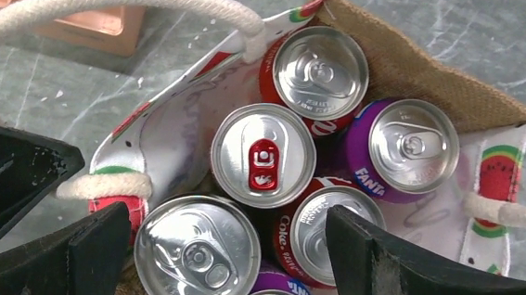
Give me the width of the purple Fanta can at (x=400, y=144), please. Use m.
About 0.06 m
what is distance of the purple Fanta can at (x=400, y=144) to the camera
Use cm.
About 20 cm
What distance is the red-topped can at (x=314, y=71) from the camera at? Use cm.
About 20 cm
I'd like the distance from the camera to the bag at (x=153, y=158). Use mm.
About 192 mm
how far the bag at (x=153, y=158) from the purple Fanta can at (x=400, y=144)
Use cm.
About 14 cm
